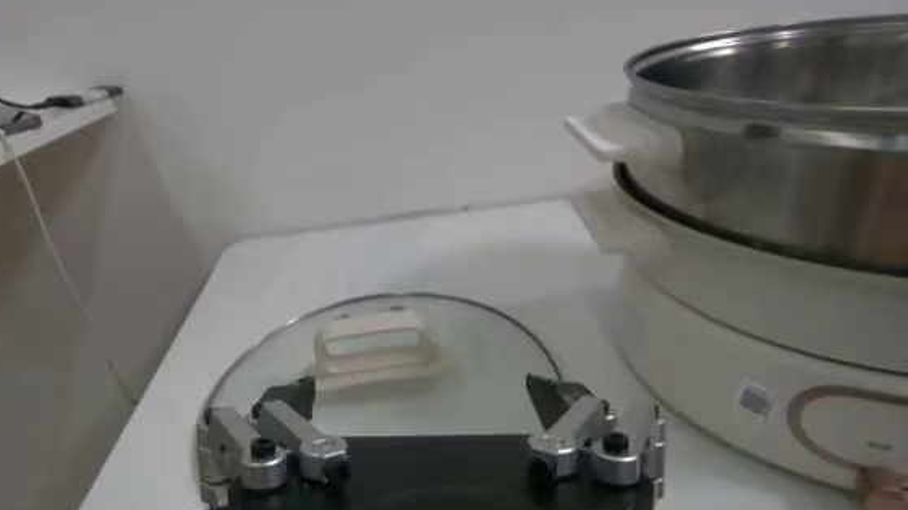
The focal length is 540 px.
Q1. What's the spatial distance between the cream handle at (374, 355) and the steamer at (779, 153)?
A1. ~283mm

Q2. Compute the real length of the cream handle at (374, 355).
A2. ~92mm

Q3. Looking at the cream handle at (374, 355), how wide is it?
A3. ~54mm

Q4. Which is nearer in depth, the steamer at (779, 153) or the cream handle at (374, 355)?
A4. The steamer

